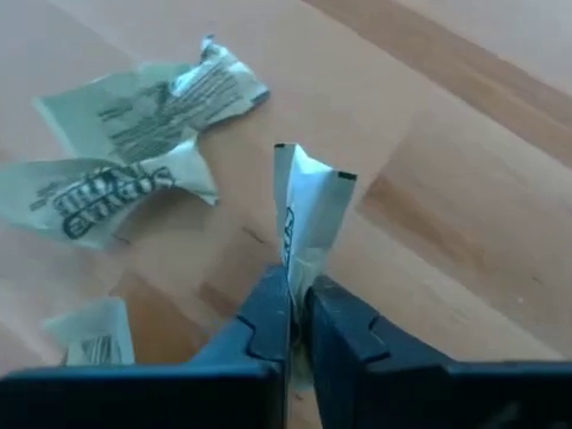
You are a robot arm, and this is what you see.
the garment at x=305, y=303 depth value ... can't see any garment
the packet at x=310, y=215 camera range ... 0.09 meters
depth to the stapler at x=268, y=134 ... no stapler visible
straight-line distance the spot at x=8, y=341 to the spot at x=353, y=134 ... 0.12 meters
